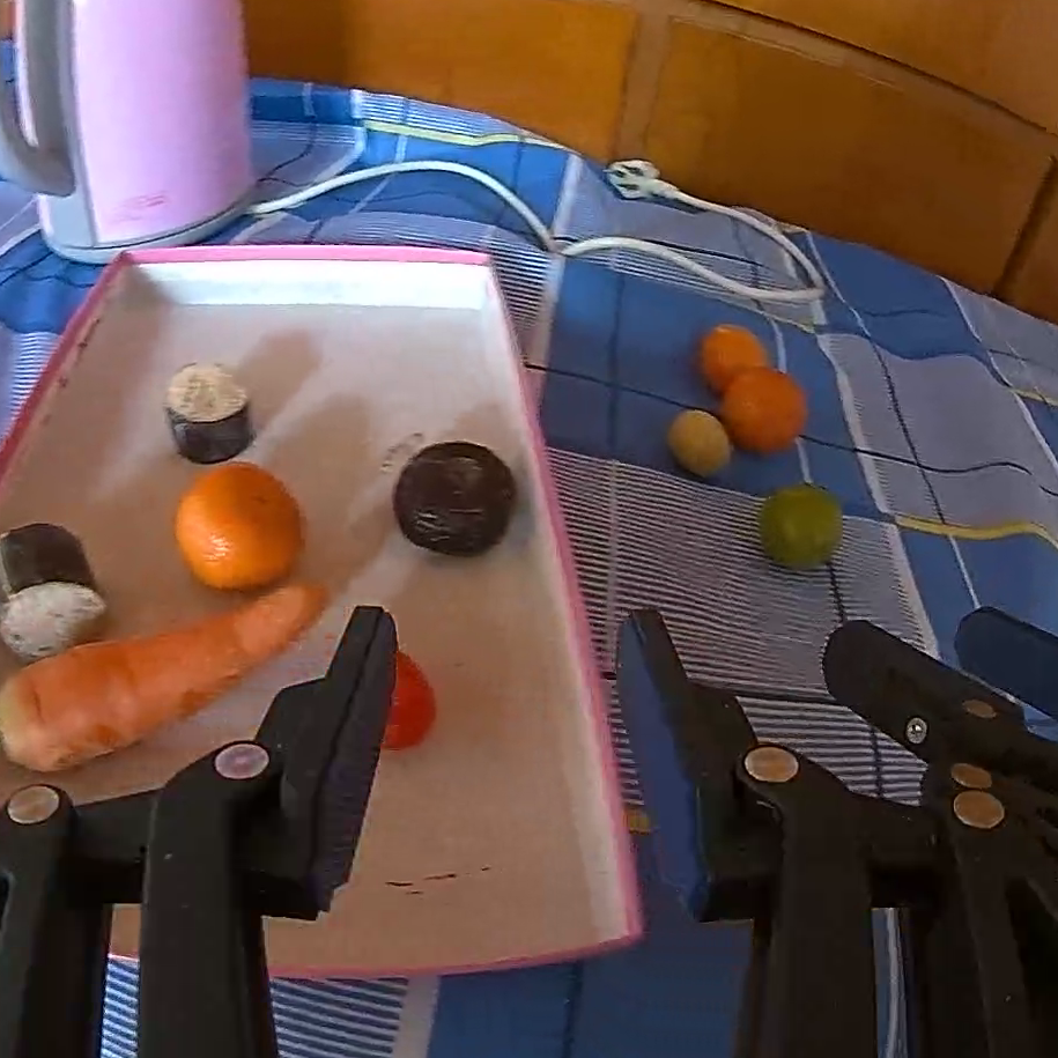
Relative to the dark round fruit at <454, 491>, tell me if the pink kettle is right or left in the image.

left

Is the dark round fruit at <454, 491> too wide for the fingers, given they open to 2cm?

yep

does moving the small yellow fruit at <698, 439> to the red tomato at <416, 711> mean bringing it closer to the camera or farther from the camera?

closer

